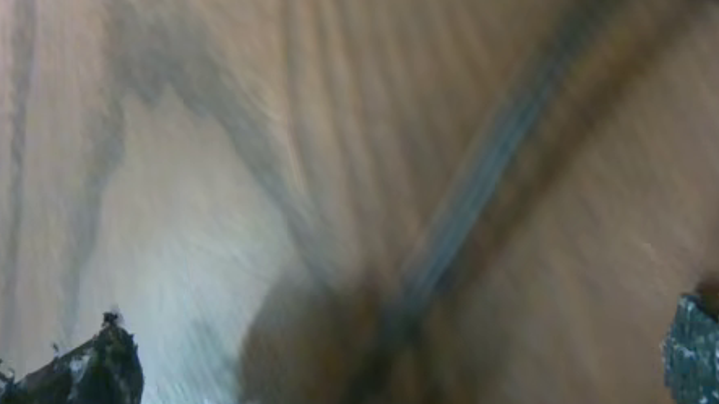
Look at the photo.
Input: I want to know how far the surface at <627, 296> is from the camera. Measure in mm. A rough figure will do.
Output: 106
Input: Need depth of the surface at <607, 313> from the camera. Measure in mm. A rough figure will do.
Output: 106
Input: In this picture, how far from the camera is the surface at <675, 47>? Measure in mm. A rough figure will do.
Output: 116
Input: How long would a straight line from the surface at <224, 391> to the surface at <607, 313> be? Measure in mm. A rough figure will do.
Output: 84
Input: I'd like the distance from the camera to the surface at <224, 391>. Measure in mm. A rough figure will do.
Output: 121
